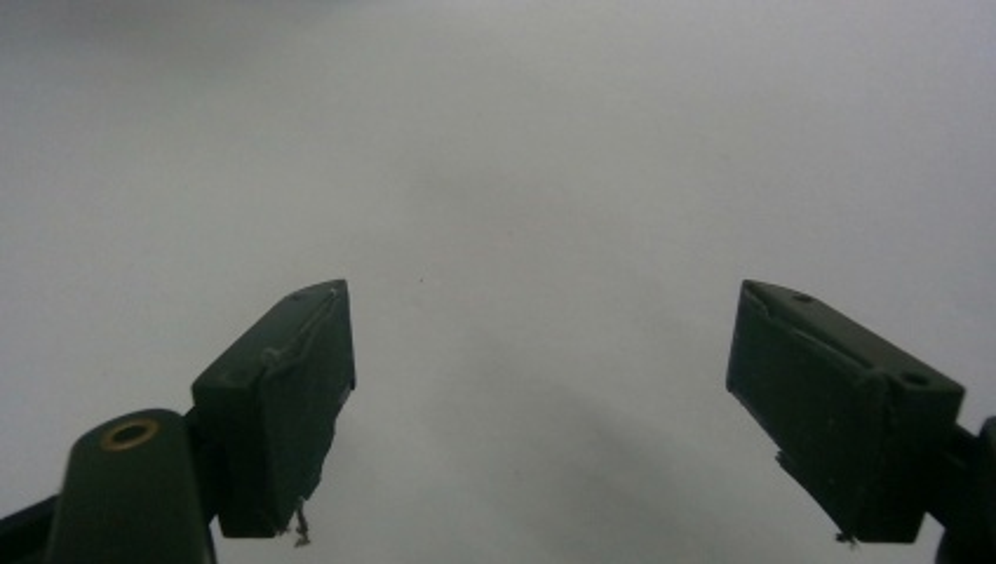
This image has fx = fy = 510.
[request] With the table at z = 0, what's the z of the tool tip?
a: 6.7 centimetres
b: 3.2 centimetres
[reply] b: 3.2 centimetres
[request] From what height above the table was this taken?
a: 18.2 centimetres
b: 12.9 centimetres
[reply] b: 12.9 centimetres
